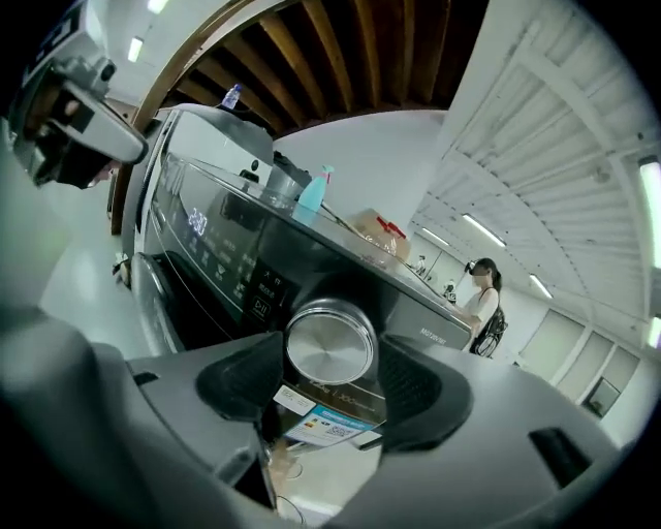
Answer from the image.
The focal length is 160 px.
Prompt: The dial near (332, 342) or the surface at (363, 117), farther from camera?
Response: the surface at (363, 117)

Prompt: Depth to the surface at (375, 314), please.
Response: 10.8 centimeters

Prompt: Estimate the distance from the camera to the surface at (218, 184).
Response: 12.8 centimeters

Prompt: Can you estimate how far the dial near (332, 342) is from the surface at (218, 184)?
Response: 17.7 centimeters

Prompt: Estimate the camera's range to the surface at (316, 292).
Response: 11.4 centimeters

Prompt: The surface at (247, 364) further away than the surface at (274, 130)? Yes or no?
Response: no

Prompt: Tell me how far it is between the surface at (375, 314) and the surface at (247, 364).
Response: 8.6 centimeters

